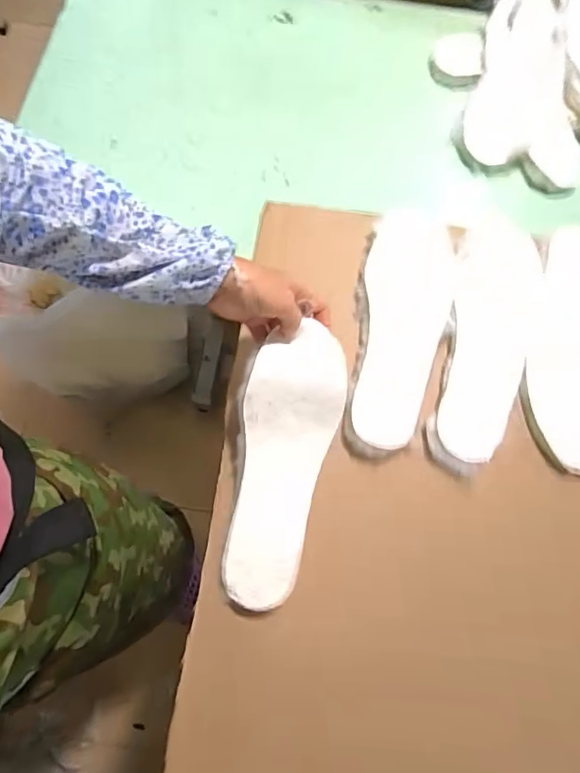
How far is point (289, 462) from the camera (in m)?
0.448
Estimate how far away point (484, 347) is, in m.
0.523
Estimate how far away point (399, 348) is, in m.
0.529
